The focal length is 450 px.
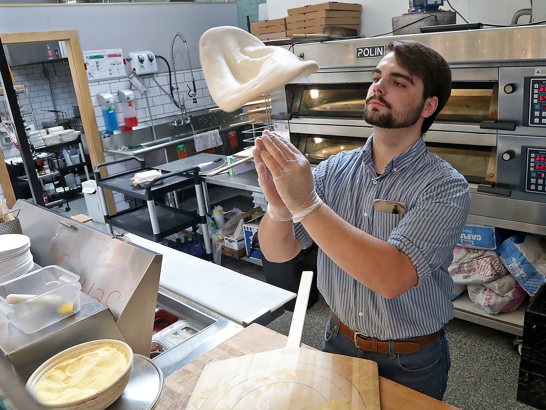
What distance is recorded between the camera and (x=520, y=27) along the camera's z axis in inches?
88.0

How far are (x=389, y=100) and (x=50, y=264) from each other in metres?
1.31

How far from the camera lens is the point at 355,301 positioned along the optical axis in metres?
1.44

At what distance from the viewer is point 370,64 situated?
2.88m

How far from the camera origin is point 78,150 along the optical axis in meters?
7.12

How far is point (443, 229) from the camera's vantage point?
1.26 metres

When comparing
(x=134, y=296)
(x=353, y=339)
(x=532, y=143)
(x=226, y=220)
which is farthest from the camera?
(x=226, y=220)

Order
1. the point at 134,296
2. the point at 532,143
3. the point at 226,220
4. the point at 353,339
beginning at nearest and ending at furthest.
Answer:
the point at 134,296, the point at 353,339, the point at 532,143, the point at 226,220

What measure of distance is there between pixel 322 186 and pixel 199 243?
295cm

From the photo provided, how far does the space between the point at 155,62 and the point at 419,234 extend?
5.32m

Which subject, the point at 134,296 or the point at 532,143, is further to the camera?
the point at 532,143

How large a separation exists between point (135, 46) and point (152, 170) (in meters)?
2.52

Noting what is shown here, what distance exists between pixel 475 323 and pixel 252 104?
2.27m

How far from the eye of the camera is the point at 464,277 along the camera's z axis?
2.85 metres

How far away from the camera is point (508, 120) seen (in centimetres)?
243

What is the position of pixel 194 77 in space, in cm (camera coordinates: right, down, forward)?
(-112, -181, 638)

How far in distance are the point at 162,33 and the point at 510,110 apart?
4842 millimetres

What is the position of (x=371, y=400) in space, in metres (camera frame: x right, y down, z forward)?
(0.24, 0.47, 1.08)

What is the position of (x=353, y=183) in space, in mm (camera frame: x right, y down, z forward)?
(268, -71, 1497)

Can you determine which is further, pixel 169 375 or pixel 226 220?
pixel 226 220

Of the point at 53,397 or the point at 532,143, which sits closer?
the point at 53,397

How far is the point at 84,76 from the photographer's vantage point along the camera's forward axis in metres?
5.32

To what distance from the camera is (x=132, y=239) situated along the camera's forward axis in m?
2.39
